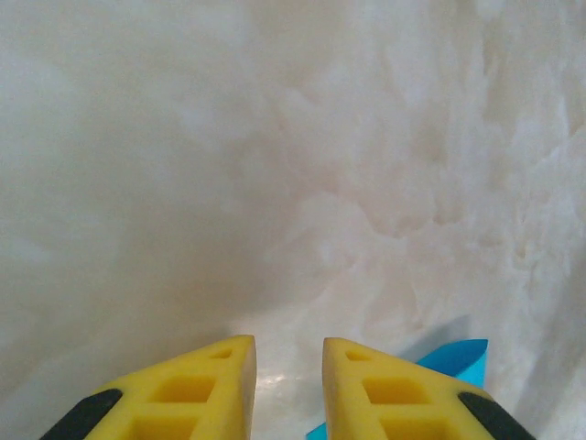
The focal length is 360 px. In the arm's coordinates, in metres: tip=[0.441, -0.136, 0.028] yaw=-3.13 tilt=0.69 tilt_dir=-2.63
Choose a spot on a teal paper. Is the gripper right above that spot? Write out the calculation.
Teal paper: at (461, 359)
Spot straight below the gripper: (261, 334)
Error right in the picture ≈ 0.088 m
Error up in the picture ≈ -0.029 m
Picture right, in the arm's axes = (cos(yaw), sin(yaw)) = (cos(-3.13), sin(-3.13)) = (-1.000, -0.012)
Picture up, in the arm's axes = (-sin(yaw), cos(yaw)) = (0.012, -1.000)
Move = error right × picture right + error up × picture up = 0.088 × (-1.000, -0.012) + (-0.029) × (0.012, -1.000) = (-0.088, 0.028) m
Goal = tip + move = (0.441, -0.136) + (-0.088, 0.028) = (0.353, -0.108) m
Length of the move = √((-0.088)² + 0.028²) = 0.092 m
Lined up (within 0.02 m)? 0.092 ≥ 0.02, so no
